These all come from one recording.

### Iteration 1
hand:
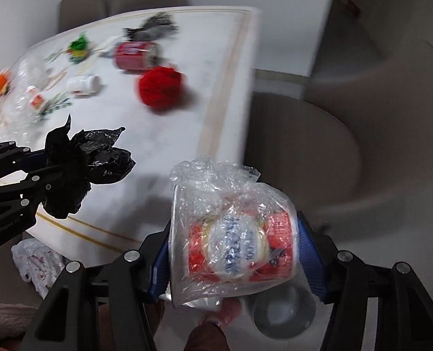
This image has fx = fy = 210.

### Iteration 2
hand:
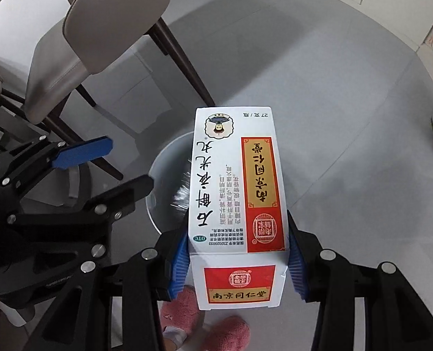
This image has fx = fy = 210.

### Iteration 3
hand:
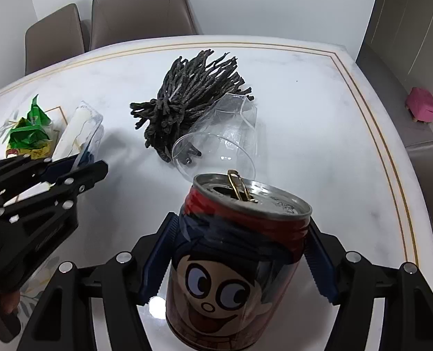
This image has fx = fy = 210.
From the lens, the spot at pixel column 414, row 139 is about 107 centimeters away.
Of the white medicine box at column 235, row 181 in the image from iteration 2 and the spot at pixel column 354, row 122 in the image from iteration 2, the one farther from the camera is the spot at pixel column 354, row 122 in the image from iteration 2.
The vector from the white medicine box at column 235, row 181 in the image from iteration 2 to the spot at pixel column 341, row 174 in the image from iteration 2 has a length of 60 centimeters.
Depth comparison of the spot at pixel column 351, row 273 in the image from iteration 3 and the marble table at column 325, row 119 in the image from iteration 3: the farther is the marble table at column 325, row 119 in the image from iteration 3.
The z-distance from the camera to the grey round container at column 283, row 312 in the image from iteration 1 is 76 centimeters.
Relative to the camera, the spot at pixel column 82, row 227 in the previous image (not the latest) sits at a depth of 9 centimeters.
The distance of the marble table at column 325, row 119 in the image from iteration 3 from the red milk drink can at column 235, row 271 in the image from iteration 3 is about 22 centimeters.
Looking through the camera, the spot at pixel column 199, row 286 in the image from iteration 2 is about 10 centimeters away.
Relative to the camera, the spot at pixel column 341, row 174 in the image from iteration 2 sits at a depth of 57 centimeters.
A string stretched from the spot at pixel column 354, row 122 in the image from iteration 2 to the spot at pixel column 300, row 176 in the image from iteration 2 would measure 29 centimeters.
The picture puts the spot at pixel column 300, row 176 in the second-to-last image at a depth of 60 centimeters.
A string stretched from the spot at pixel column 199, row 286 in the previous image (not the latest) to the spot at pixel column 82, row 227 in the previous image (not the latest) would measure 7 centimeters.
